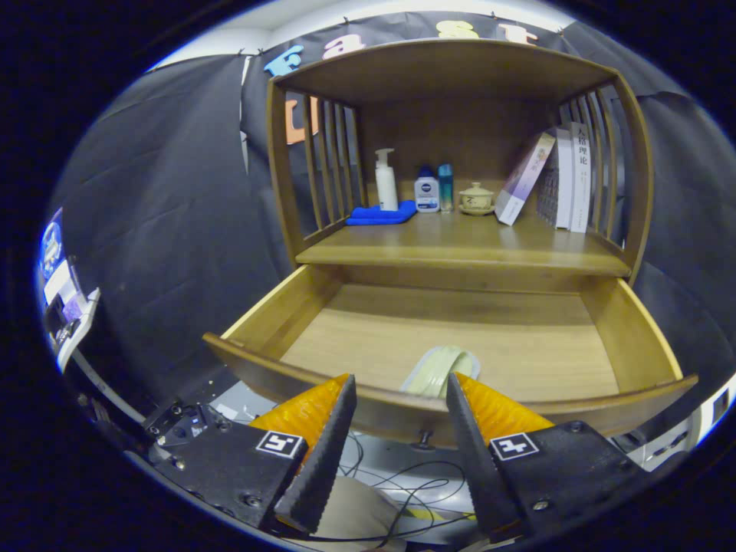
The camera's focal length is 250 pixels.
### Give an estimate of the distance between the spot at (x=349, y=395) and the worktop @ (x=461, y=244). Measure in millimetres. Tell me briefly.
307 millimeters or so.

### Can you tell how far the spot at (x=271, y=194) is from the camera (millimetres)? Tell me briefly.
1021 millimeters from the camera.

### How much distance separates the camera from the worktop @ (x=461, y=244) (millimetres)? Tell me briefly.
The worktop @ (x=461, y=244) sits about 354 millimeters away.

